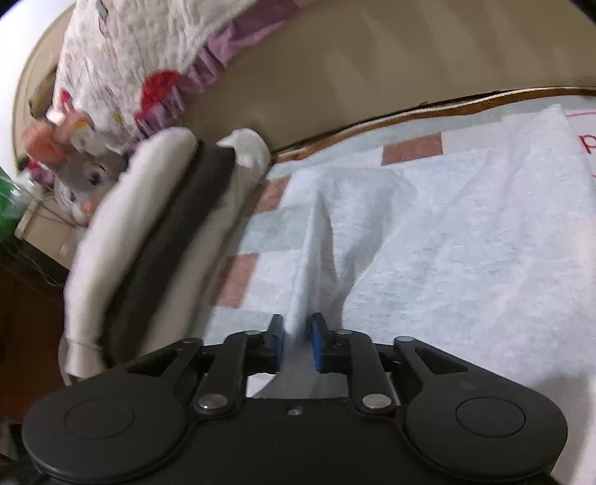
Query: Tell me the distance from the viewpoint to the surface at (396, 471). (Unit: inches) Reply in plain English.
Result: Judging by eye, the surface at (396, 471) is 1.5 in from the camera.
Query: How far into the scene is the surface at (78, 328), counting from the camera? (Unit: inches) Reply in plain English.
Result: The depth of the surface at (78, 328) is 9.6 in.
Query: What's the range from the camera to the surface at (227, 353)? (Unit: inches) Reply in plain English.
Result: The surface at (227, 353) has a depth from the camera of 3.1 in.
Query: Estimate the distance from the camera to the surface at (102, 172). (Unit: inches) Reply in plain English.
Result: The surface at (102, 172) sits 22.1 in from the camera.
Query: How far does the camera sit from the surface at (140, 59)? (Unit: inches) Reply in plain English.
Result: The distance from the camera to the surface at (140, 59) is 13.8 in.
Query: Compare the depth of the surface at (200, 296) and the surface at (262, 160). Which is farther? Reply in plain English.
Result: Of the pair the surface at (200, 296) and the surface at (262, 160), the one farther out is the surface at (262, 160).
